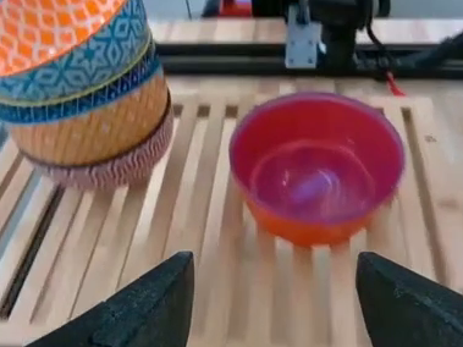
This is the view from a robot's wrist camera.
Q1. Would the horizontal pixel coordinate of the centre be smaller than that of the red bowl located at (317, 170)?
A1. yes

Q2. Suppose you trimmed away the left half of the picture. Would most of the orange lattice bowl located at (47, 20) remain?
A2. no

